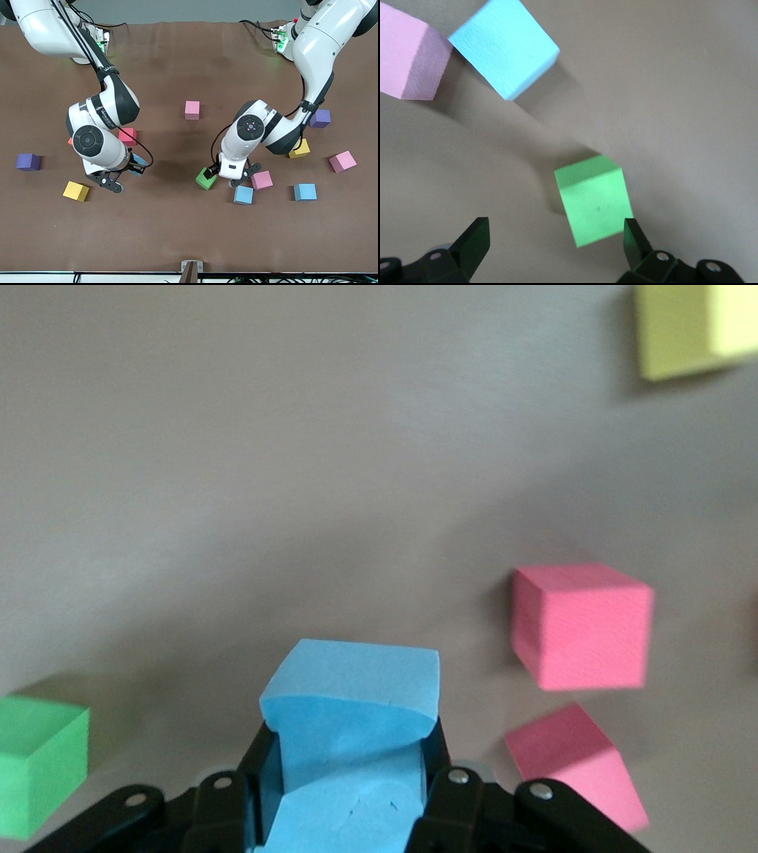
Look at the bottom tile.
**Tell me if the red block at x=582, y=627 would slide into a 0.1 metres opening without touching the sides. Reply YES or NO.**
YES.

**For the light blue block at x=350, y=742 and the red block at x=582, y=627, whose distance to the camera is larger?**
The red block.

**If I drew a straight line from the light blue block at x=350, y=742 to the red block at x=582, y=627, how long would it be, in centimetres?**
About 17.7 centimetres.

